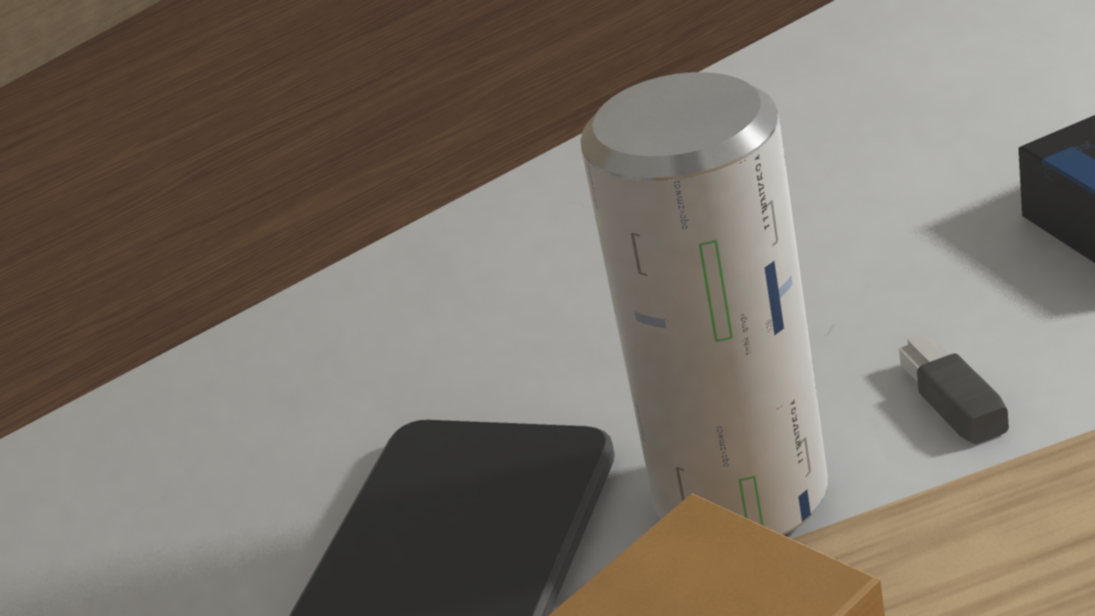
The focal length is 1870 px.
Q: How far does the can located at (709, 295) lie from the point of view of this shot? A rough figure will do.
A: 19in.
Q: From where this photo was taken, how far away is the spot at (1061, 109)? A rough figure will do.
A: 29in.
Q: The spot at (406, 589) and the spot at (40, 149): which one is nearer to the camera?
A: The spot at (406, 589).
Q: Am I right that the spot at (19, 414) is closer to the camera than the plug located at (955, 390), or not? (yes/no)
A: No.
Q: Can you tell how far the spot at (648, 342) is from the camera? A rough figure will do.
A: 20in.
